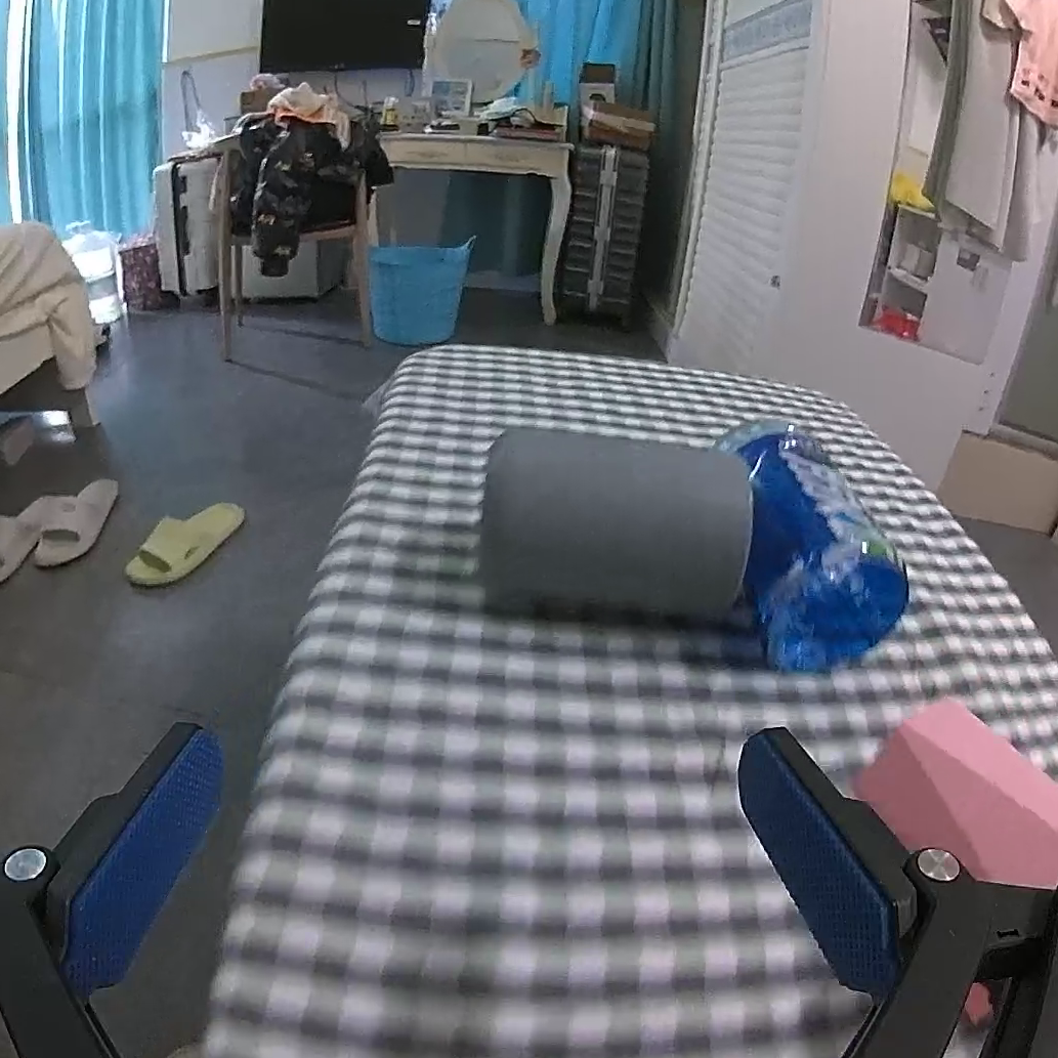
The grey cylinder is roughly 0.066 metres across.
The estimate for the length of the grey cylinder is 0.103 metres.
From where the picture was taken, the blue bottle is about 0.211 metres away.
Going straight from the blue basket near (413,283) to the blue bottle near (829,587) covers 1.876 metres.
